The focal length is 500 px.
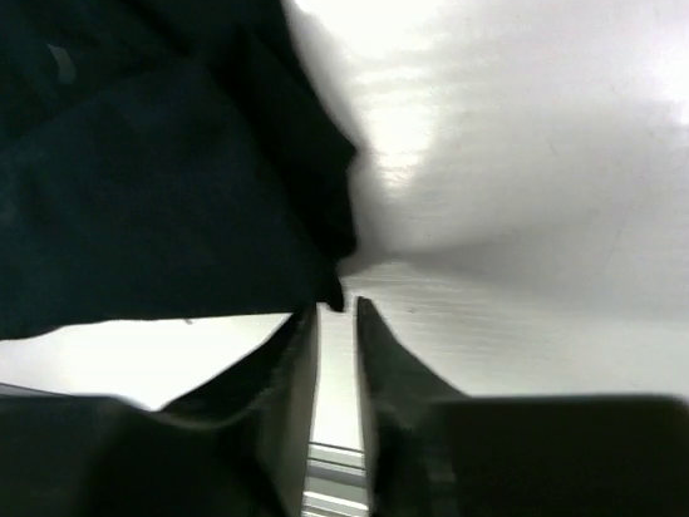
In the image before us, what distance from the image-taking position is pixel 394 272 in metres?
0.164

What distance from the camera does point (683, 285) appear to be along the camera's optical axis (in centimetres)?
12.7

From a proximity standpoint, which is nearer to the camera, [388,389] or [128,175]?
[388,389]

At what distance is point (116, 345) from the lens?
10.29 inches

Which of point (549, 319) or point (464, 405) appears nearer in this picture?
point (464, 405)

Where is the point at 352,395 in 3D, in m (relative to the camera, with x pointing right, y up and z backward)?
(0.003, -0.056, -0.204)

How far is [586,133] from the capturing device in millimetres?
119

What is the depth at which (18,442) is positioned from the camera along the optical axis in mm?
33

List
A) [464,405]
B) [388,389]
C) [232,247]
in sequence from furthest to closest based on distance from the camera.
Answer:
[232,247] > [388,389] > [464,405]

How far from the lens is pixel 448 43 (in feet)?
0.399

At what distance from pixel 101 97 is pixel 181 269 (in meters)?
0.061

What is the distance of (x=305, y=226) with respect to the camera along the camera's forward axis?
0.156 m

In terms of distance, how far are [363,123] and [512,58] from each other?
0.044 meters

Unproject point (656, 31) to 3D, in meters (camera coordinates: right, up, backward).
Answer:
(0.067, 0.049, -0.103)

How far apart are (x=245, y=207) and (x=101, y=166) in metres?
0.054

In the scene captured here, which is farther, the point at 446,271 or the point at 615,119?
the point at 446,271

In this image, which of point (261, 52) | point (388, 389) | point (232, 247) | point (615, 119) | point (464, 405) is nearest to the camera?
point (464, 405)

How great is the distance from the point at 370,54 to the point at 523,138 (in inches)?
1.81

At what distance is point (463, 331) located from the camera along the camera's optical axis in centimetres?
16.4

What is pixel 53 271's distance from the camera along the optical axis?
198 millimetres

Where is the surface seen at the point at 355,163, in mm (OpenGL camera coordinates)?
(3, 29, -150)

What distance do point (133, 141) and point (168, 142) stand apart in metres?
0.013
